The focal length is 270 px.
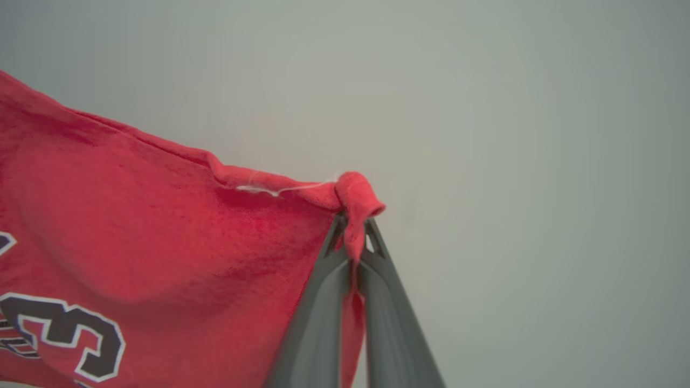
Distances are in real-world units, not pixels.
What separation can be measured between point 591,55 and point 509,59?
9.3 cm

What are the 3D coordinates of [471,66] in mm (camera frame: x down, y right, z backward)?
(-150, 152, -310)

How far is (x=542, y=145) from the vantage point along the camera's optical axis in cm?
31.1

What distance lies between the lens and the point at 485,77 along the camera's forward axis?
0.310 metres

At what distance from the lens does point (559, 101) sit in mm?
301

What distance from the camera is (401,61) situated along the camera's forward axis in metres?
0.318

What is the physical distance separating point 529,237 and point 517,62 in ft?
0.698

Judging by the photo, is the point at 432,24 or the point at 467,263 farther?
the point at 467,263

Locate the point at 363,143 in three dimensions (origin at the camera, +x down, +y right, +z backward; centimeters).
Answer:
(-6.3, 2.6, -34.4)

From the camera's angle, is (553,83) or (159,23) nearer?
(553,83)

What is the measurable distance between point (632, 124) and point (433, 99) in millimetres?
236

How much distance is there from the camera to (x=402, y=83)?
322 mm

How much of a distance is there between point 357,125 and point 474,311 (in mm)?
296

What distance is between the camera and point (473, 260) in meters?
0.345

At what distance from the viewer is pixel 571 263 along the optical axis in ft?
1.072

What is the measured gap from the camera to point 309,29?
0.326 m

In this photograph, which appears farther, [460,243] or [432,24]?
[460,243]

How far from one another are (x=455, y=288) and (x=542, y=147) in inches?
8.15

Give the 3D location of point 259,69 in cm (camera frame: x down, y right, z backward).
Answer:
(-16.1, -11.0, -34.5)

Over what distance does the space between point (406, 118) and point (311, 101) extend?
124mm

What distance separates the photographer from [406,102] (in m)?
0.325
